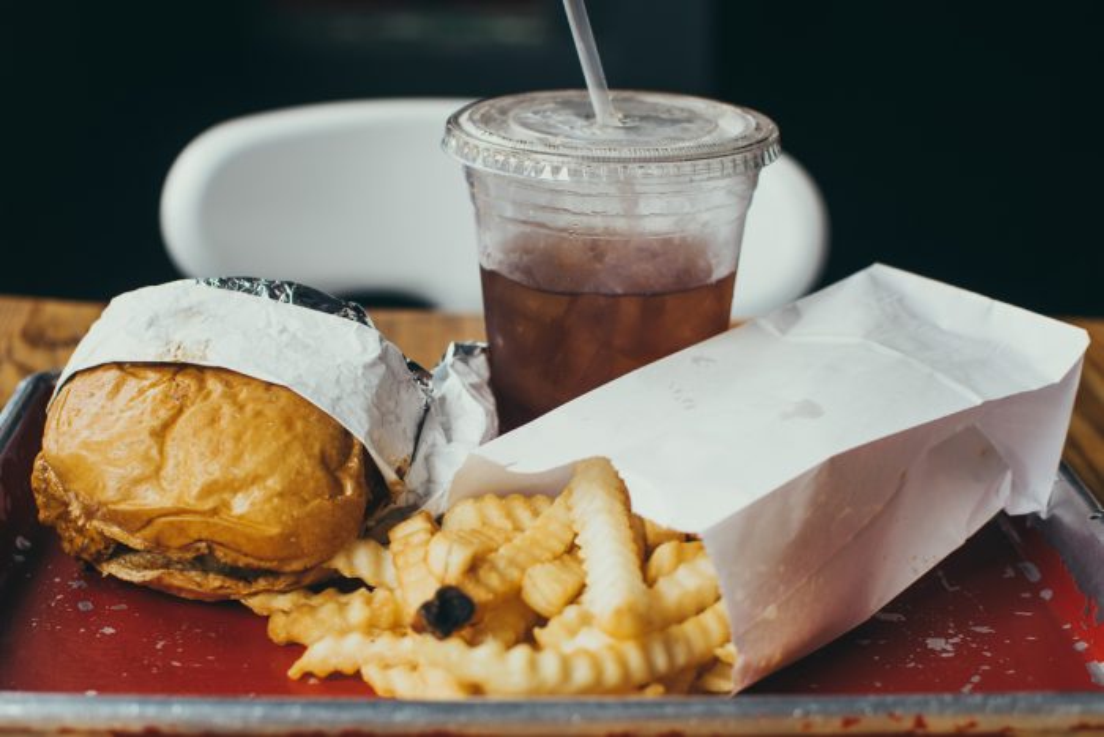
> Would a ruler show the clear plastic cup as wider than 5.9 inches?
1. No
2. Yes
1
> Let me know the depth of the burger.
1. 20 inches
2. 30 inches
1
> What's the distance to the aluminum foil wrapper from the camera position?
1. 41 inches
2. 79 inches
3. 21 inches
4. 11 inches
3
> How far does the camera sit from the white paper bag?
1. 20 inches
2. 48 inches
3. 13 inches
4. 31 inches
1
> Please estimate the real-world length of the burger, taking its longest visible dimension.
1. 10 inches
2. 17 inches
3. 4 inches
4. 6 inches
3
